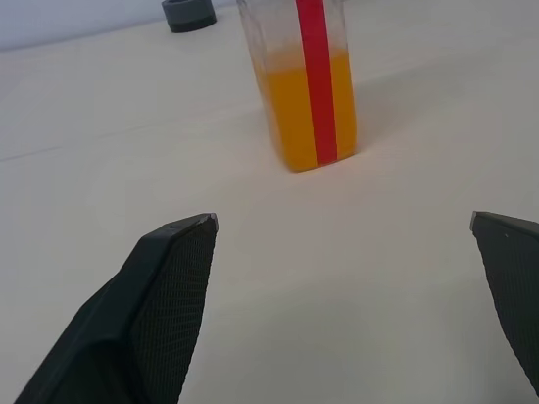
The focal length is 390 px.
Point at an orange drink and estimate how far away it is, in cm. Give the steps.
Pixel: (294, 117)
Edges: (253, 64), (348, 54)
Size in the image = √((348 − 253)² + (64 − 54)²) = 96 px
Real size ≈ 4.4 cm
Distance from the camera = focal length × real size / size in the image = 390 × 4.4 / 96 = 17.9 cm
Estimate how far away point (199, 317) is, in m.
0.088
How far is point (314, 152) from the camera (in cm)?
19.8
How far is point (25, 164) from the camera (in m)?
0.256
